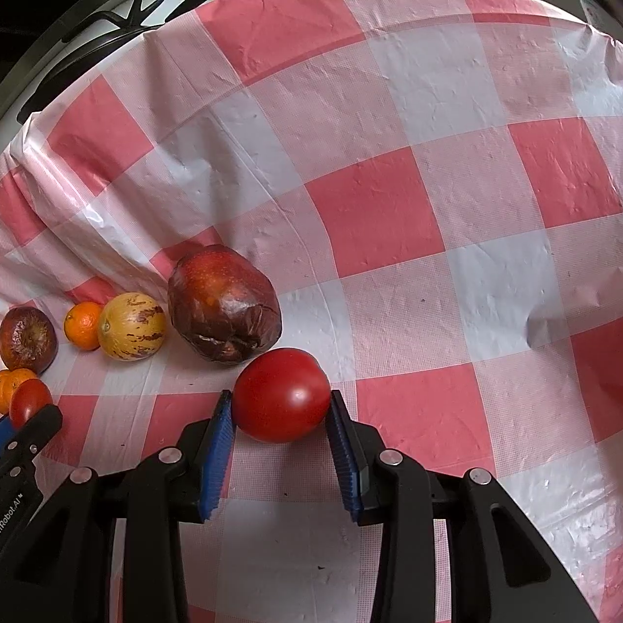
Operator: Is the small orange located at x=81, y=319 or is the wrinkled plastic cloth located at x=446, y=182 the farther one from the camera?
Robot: the small orange
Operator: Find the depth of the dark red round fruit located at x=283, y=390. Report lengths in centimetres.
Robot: roughly 10.6 centimetres
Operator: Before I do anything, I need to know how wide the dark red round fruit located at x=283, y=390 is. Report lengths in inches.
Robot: roughly 1.5 inches
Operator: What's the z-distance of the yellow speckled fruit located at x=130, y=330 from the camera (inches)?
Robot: roughly 6.4 inches
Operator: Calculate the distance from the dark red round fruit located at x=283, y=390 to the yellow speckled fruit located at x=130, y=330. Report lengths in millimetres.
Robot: roughly 106 millimetres
